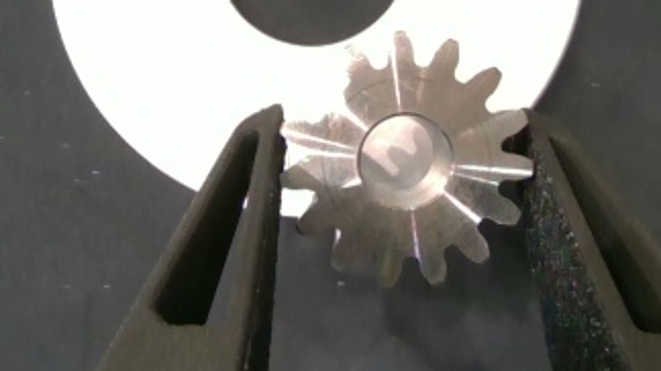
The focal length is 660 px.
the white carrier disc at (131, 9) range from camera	6.8 inches
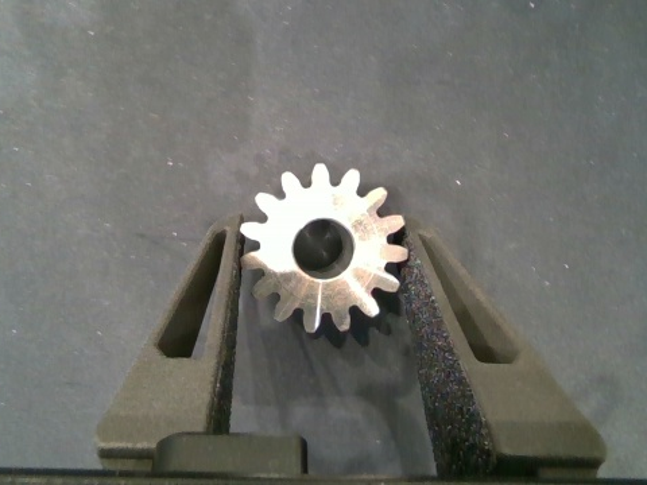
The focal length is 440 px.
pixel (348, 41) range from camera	5.4 inches
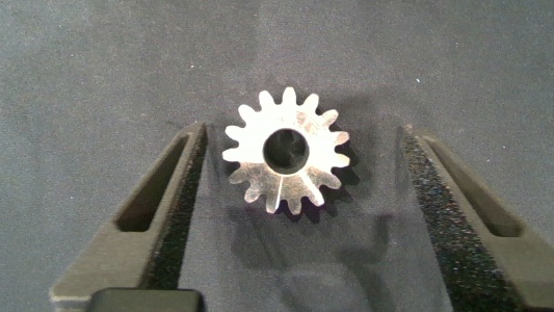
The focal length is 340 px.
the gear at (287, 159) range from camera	5.2 inches
